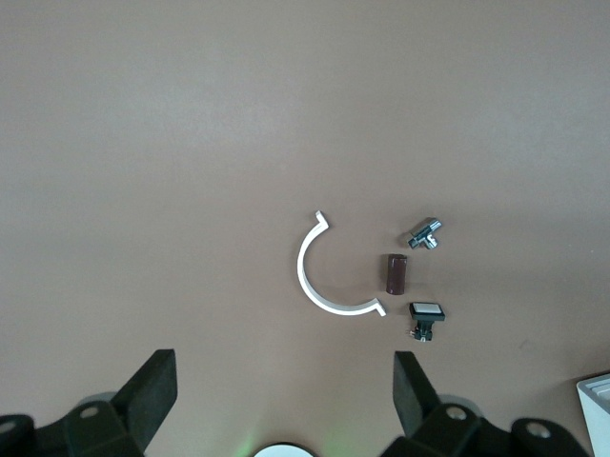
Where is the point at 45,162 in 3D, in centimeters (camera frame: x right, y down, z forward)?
(-43.3, -11.6, 60.4)

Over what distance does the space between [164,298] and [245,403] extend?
0.24 m

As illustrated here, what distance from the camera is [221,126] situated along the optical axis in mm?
575

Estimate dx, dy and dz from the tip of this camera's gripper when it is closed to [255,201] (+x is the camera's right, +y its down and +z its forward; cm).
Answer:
(-7.4, -11.3, 43.2)

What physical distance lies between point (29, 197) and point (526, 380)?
2.971 ft

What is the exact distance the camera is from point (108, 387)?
2.256ft

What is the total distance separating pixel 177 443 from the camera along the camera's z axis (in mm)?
704

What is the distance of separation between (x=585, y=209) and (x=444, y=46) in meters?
0.33

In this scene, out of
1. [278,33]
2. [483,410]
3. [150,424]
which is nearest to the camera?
[150,424]

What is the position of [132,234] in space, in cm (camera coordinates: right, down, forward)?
(-29.5, 0.4, 62.1)

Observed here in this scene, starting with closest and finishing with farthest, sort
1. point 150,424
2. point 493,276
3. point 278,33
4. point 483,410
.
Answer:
point 150,424 → point 278,33 → point 493,276 → point 483,410

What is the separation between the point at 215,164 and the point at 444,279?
0.41 m

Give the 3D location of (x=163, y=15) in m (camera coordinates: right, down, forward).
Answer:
(-0.216, -0.324, 0.546)

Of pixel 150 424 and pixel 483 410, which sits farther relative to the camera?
pixel 483 410

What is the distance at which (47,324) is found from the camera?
667 mm

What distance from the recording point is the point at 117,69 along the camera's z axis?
0.57 m

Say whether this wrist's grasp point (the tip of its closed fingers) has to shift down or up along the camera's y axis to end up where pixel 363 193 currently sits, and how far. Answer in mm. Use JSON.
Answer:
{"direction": "up", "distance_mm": 124}

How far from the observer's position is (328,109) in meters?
0.56

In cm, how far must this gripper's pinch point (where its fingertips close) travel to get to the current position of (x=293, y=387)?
54.3

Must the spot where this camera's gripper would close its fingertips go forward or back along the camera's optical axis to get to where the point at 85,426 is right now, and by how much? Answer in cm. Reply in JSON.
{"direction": "back", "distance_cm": 6.6}

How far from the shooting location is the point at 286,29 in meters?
0.54

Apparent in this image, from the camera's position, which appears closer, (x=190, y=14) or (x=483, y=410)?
(x=190, y=14)

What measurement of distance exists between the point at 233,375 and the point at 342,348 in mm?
203

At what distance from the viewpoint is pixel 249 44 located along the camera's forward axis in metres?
0.55

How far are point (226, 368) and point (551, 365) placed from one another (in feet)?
1.85

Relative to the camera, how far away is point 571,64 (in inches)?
20.72

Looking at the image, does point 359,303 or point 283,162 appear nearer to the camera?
point 283,162
